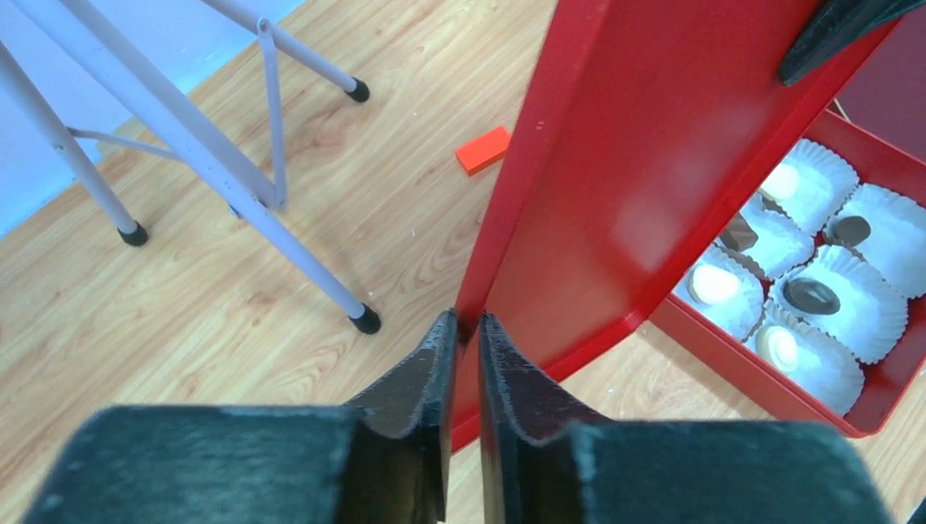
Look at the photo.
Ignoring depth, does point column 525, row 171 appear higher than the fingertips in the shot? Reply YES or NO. YES
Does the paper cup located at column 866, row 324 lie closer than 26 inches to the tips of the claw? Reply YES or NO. YES
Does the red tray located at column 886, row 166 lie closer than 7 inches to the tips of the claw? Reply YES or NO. NO
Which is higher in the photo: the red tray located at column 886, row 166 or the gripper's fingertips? the red tray located at column 886, row 166
